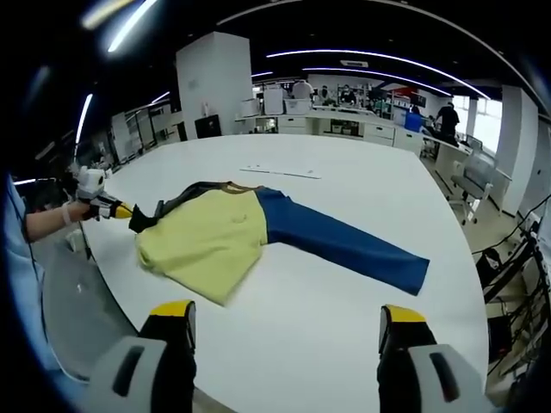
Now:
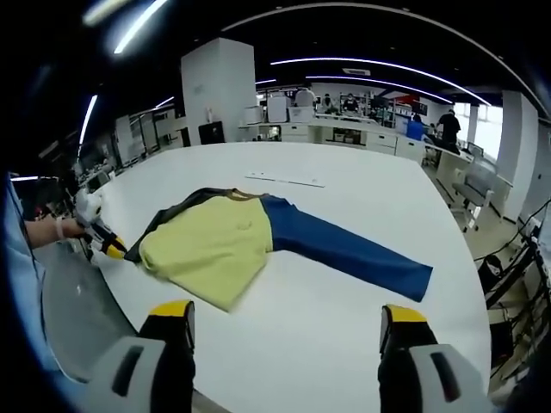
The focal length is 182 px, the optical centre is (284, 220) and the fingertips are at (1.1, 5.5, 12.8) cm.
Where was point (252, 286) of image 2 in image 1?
[247, 279]
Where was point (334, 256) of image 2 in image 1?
[329, 248]
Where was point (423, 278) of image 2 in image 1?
[419, 271]
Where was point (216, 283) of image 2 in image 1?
[211, 277]
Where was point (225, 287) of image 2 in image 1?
[220, 281]
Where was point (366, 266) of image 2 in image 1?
[361, 258]
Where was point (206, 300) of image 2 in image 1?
[201, 294]
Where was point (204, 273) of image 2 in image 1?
[199, 267]
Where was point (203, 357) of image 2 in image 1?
[200, 351]
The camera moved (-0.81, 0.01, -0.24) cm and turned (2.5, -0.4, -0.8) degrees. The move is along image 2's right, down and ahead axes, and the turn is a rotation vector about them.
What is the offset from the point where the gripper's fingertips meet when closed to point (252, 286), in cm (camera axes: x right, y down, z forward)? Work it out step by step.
Same point in image 1: (247, 279)
Lens distortion: small
Without the rotation = (247, 279) rotated by (-2.5, 0.4, 0.8) degrees = (247, 287)
Parallax in x = 247 - 252 = -5 px, too small to triangulate
Depth by eye ≈ 27.8 cm
Right of the camera ≈ -5.2 cm
Down from the camera ≈ 10.6 cm
From the fingertips = (right, down, depth) - fingertips = (-5.2, 10.6, 27.8) - (1.1, 5.5, 12.8) = (-6.3, 5.1, 15.0) cm
Is that point where the fingertips would close? no
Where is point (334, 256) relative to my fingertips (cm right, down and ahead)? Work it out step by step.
Same point in image 1: (329, 248)
Lens distortion: small
Without the rotation = (329, 248) rotated by (-2.5, 0.4, 0.8) degrees = (330, 257)
Parallax in x = 330 - 334 = -4 px, too small to triangulate
Depth by eye ≈ 30.6 cm
Right of the camera ≈ 8.7 cm
Down from the camera ≈ 6.4 cm
From the fingertips = (right, down, depth) - fingertips = (8.7, 6.4, 30.6) - (1.1, 5.5, 12.8) = (7.6, 0.9, 17.8) cm
Is that point where the fingertips would close? no
